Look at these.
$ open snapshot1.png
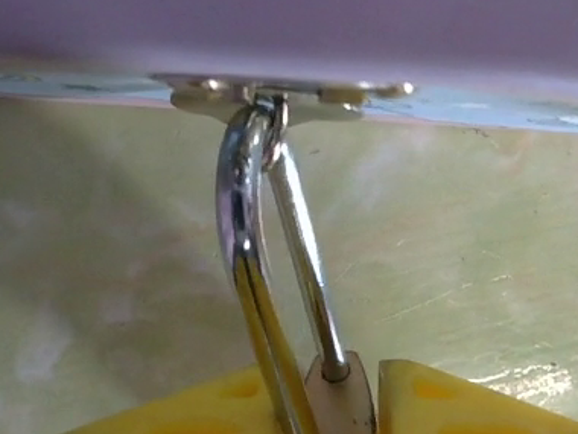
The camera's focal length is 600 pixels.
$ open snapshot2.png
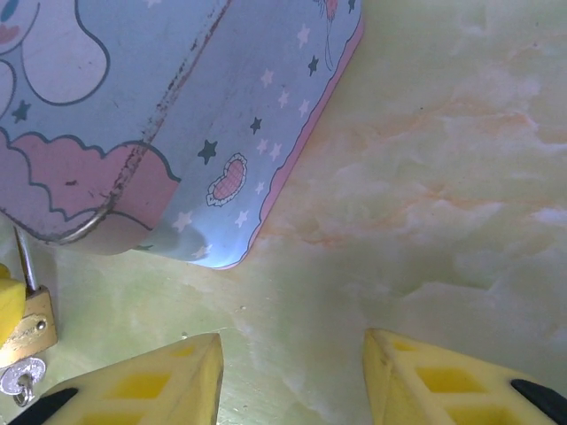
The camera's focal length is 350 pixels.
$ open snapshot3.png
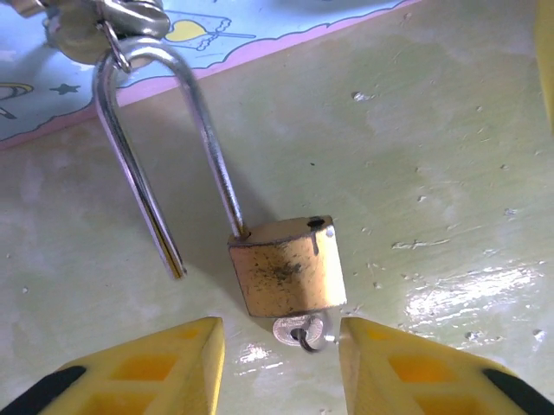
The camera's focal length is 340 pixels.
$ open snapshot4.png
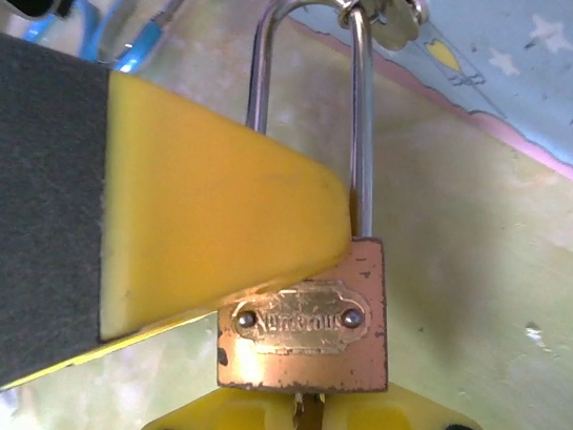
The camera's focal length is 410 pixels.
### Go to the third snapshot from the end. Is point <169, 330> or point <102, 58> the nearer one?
Point <102, 58>

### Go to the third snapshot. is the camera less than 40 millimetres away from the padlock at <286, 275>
No

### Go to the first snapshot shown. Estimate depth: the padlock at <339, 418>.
About 82 millimetres

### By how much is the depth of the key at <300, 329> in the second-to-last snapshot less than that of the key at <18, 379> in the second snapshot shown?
38 millimetres

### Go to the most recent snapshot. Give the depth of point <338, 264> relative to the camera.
About 67 millimetres

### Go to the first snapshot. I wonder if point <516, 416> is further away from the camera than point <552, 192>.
No

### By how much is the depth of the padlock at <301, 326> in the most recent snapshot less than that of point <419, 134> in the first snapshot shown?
49 millimetres

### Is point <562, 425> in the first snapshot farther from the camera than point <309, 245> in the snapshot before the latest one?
No

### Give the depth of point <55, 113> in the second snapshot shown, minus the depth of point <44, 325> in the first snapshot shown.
-41 millimetres

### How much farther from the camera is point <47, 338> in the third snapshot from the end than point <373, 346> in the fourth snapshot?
83 millimetres

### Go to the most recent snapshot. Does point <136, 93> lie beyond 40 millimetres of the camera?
Yes

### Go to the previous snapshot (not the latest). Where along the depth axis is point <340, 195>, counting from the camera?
About 106 millimetres

